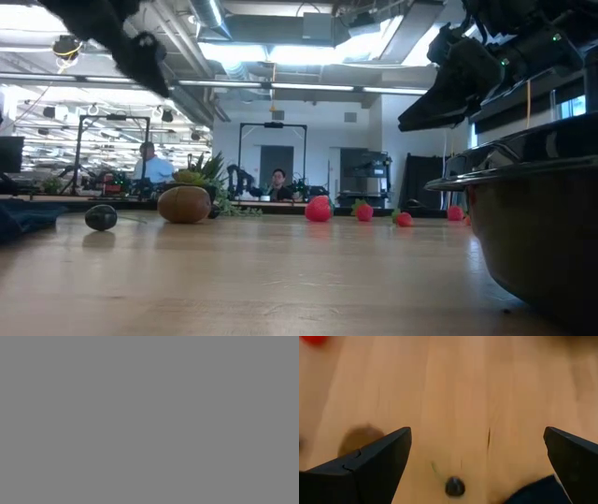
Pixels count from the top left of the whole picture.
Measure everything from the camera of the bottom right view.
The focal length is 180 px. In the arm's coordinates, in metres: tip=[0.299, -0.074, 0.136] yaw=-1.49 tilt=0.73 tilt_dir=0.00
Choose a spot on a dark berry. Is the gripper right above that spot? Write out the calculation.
Dark berry: pixel (455, 486)
Spot straight below the gripper: (457, 458)
Gap right in the picture ~ -0.003 m
Gap up in the picture ~ -0.033 m
Picture right, in the arm's axes = (cos(yaw), sin(yaw)) = (cos(-1.49), sin(-1.49)) = (0.081, -0.997)
Picture up, in the arm's axes = (-sin(yaw), cos(yaw)) = (0.997, 0.081)
Move = gap right * picture right + gap up * picture up = -0.003 * (0.081, -0.997) + (-0.033) * (0.997, 0.081) = (-0.033, 0.000) m
New position = tip + move = (0.299, -0.074) + (-0.033, 0.000) = (0.266, -0.074) m
Distance to move = sqrt((-0.033)**2 + 0.000**2) = 0.033 m
Lined up (within 0.02 m)? 0.033 >= 0.02, so no
